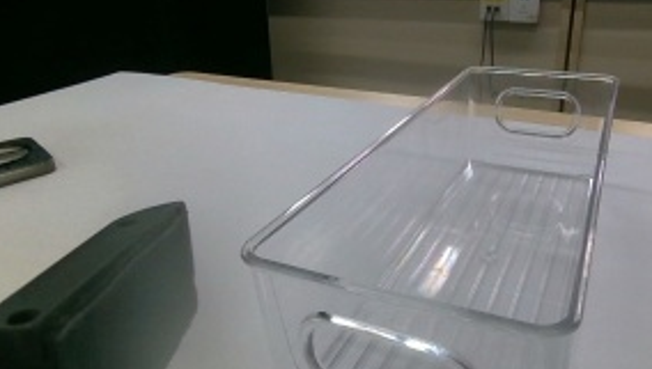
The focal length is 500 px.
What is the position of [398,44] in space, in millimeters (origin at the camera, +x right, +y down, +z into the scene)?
(243, -465, 1637)

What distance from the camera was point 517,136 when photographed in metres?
0.341

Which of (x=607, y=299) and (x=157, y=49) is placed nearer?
(x=607, y=299)

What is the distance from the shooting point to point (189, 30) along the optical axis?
153.7 centimetres

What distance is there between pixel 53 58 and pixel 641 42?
1.477 meters

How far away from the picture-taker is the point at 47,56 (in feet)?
3.869

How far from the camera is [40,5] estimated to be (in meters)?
1.156

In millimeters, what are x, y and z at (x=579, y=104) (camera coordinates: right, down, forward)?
(166, -53, 307)

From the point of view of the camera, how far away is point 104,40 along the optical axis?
1.301m

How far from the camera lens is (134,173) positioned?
40.7 cm

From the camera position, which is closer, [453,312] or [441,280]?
[453,312]

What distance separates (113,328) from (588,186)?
0.319m

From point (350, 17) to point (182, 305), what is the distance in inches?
67.07

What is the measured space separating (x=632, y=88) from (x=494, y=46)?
0.417 metres

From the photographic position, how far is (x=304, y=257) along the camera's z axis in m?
0.190

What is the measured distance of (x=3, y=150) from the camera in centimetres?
43.9

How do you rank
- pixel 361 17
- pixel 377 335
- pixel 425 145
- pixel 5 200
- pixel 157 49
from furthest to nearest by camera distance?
pixel 361 17, pixel 157 49, pixel 5 200, pixel 425 145, pixel 377 335

